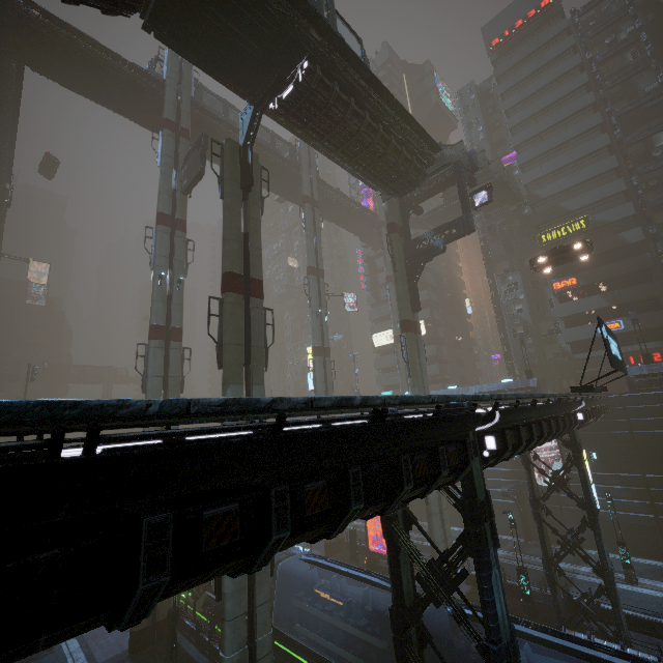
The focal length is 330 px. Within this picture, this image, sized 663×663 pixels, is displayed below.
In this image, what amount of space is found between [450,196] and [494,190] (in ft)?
29.2

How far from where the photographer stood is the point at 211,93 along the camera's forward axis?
34.0 m

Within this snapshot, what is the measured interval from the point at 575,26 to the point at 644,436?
50.3 metres

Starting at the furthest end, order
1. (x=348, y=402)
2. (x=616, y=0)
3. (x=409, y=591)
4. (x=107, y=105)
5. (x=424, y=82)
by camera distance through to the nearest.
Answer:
(x=424, y=82) > (x=616, y=0) > (x=107, y=105) > (x=409, y=591) > (x=348, y=402)

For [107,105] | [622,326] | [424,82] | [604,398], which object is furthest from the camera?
[424,82]

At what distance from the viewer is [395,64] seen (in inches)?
2655

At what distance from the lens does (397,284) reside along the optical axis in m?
28.0

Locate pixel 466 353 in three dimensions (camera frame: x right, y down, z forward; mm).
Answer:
(24048, 3962, 58969)

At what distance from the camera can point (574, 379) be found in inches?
1553

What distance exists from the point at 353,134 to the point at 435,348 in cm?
3745

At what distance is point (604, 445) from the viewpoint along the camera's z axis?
89.0 ft

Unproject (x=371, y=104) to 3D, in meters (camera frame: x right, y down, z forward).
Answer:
(2.31, -13.16, 19.19)

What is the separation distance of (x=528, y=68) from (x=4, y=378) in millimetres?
115891

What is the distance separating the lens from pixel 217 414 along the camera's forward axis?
5.78 metres

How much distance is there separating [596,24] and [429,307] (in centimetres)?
4112

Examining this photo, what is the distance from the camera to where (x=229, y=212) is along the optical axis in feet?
56.0

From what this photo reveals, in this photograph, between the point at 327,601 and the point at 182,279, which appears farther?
the point at 182,279

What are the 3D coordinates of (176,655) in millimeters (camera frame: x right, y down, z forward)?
(-8220, 17181, 17594)

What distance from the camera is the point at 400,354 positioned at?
45.0 metres

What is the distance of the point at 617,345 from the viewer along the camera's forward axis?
1717 centimetres

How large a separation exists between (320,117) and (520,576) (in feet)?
95.0

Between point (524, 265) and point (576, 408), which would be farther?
point (524, 265)

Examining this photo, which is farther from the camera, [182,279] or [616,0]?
[616,0]
